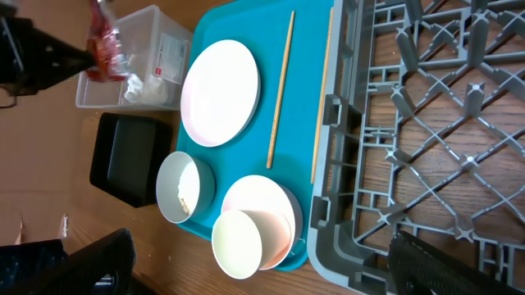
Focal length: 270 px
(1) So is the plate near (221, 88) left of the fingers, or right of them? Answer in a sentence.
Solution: I'd say left.
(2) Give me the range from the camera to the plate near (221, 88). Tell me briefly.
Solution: Looks like 473 millimeters.
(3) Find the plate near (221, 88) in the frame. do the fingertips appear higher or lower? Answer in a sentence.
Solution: In the frame, the fingertips appear lower than the plate near (221, 88).
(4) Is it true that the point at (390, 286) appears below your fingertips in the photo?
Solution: Yes.
